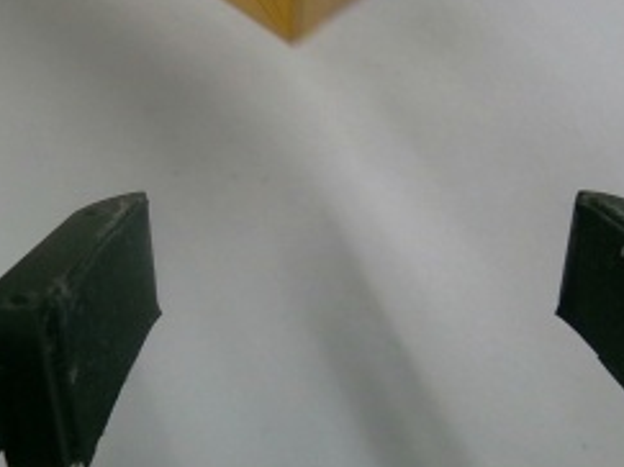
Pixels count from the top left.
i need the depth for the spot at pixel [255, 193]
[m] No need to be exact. roughly 0.18 m
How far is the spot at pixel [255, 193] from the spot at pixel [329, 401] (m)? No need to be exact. roughly 0.07 m
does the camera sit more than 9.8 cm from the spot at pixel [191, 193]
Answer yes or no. yes
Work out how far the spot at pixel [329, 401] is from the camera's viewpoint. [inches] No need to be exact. roughly 6 in
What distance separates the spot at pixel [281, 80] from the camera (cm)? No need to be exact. roughly 20 cm
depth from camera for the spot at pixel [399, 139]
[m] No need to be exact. roughly 0.19 m
